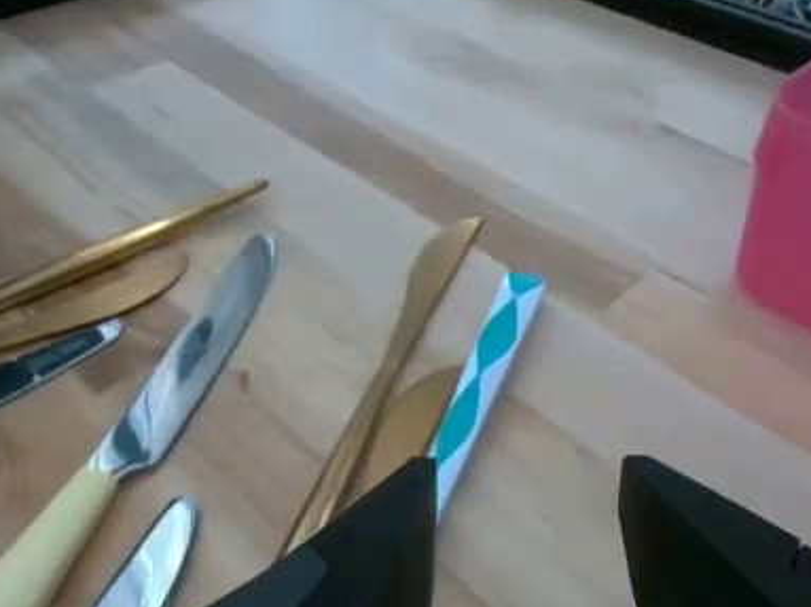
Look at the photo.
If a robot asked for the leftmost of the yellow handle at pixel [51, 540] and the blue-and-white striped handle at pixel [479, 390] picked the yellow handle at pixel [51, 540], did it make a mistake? no
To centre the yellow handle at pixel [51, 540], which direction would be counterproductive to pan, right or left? right
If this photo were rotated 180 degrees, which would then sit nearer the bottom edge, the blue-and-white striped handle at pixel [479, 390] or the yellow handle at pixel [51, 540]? the blue-and-white striped handle
